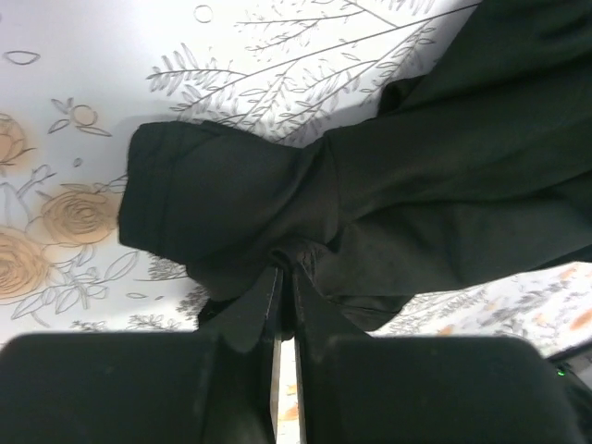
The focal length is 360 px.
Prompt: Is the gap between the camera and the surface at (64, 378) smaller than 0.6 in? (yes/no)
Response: no

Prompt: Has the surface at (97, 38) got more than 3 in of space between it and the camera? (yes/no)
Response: yes

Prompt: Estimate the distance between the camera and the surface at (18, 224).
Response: 5.6 in

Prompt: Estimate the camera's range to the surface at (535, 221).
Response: 7.5 in

